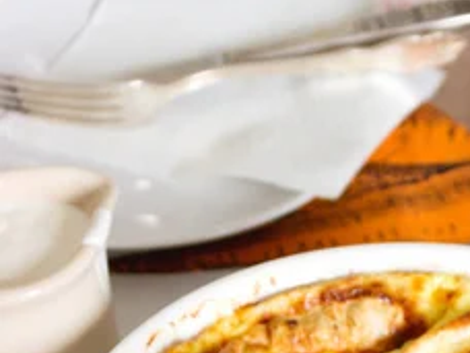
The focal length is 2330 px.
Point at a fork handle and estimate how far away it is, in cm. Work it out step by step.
Position in the image: (337, 60)
Edges: (155, 81), (464, 44)
Apparent span = sqrt((464 - 155)^2 + (81 - 44)^2) = 311 px
Physical span ≈ 13.1 cm
Distance from the camera = focal length * physical span / apparent span = 2330 * 13.1 / 311 = 98.1 cm
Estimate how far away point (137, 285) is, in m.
0.897
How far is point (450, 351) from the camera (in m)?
0.793
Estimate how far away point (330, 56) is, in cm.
96.8
